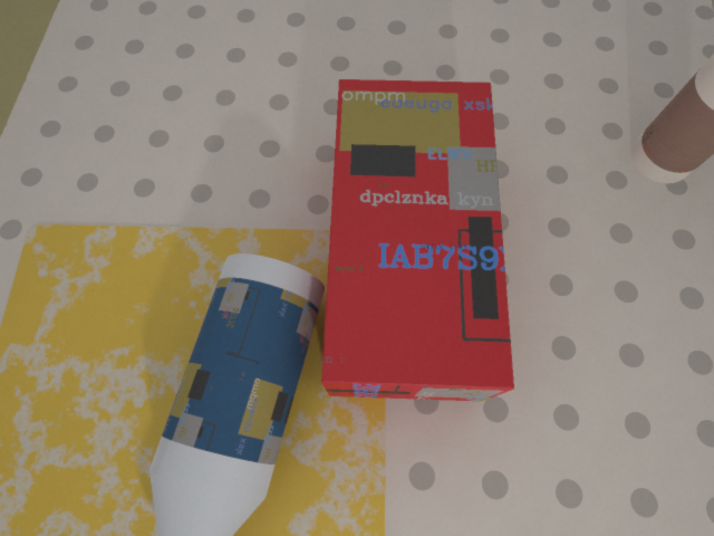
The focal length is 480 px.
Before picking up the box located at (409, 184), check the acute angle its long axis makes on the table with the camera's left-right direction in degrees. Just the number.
88

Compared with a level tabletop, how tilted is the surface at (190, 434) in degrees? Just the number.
16

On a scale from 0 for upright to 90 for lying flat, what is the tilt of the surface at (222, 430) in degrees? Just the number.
78

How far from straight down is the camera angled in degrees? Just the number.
20

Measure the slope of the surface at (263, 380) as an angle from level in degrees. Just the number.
35

